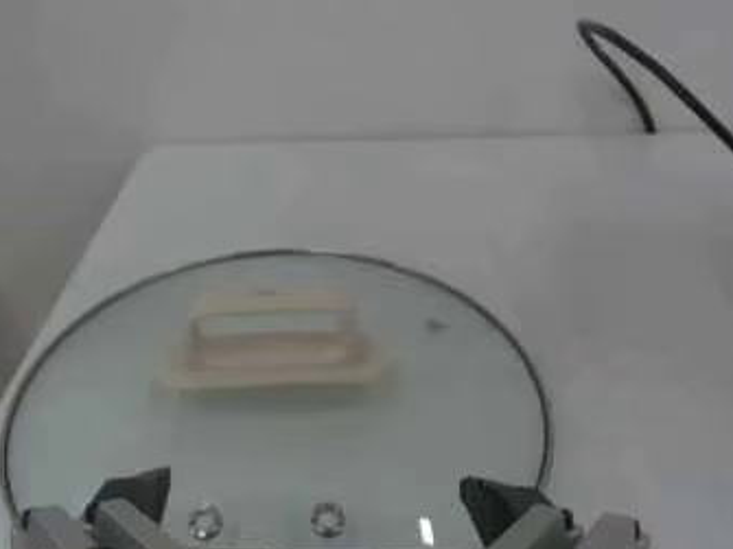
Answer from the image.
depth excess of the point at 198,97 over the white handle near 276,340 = 11.0 inches
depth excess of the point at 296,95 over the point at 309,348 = 11.1 inches
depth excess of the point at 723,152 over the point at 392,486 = 12.6 inches
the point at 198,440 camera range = 13.7 inches
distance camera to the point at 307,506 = 12.6 inches
